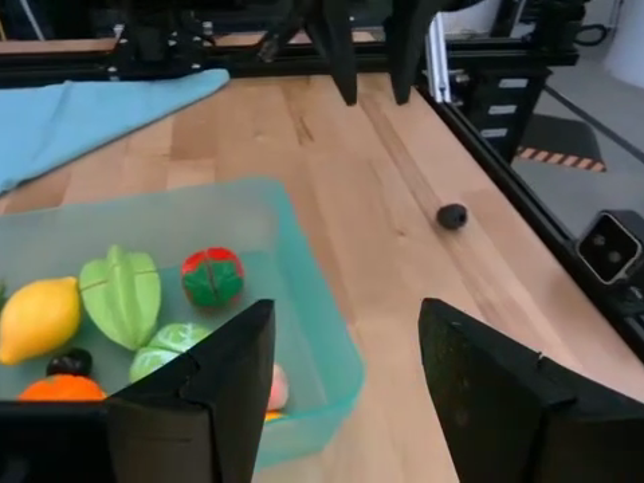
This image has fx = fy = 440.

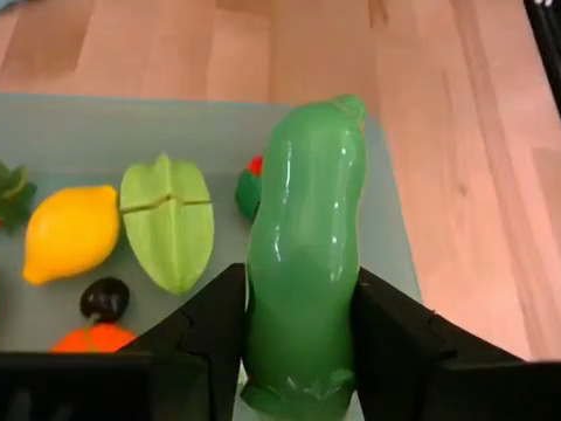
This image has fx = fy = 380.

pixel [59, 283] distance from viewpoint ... 20.4 centimeters
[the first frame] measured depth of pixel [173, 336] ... 24.2 centimeters
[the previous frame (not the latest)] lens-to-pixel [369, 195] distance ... 42.4 centimeters
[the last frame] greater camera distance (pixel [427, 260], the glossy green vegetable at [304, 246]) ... pixel [427, 260]
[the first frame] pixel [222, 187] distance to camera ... 31.4 centimeters
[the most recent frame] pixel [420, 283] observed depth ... 26.4 centimeters
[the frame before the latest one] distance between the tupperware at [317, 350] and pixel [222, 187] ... 13.4 centimeters
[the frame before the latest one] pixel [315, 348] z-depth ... 29.0 centimeters
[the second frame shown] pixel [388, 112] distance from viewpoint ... 31.8 centimeters
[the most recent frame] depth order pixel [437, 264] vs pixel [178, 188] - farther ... pixel [437, 264]
